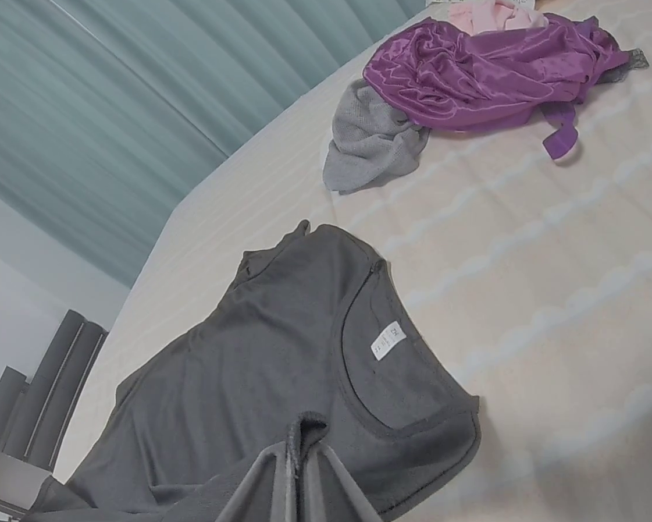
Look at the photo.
Estimate the extra distance from the camera to the point at [230, 109] compared with the point at [378, 119]. Roughly is fine. 1.09 m.
What's the distance from my viewpoint to the point at [288, 29]? Roughly is fine. It's 1.25 m away.
Distance between the point at [378, 119] and the point at [230, 109] please
Roughly is fine. Straight line: 1.39 m.
The point at [405, 171] to the point at [258, 307], how far? Roughly is fine. About 0.26 m apart.
the depth at the point at [405, 171]? Roughly is fine. Approximately 0.39 m.
